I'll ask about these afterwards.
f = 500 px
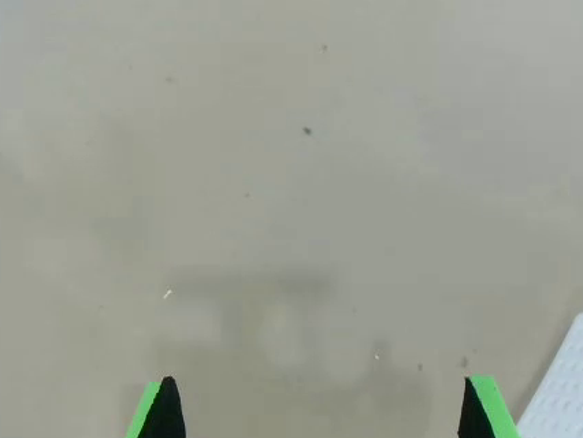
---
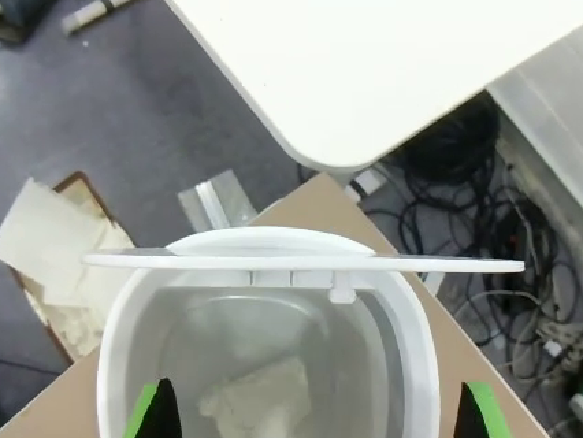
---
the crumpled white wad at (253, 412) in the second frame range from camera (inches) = 11.3
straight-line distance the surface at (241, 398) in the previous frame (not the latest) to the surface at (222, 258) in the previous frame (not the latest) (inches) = 2.8
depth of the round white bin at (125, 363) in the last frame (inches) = 6.9
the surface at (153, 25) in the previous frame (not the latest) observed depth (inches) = 10.7
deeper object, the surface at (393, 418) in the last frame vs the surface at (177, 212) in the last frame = surface at (177, 212) in the last frame
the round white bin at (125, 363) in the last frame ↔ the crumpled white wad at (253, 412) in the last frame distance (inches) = 5.2
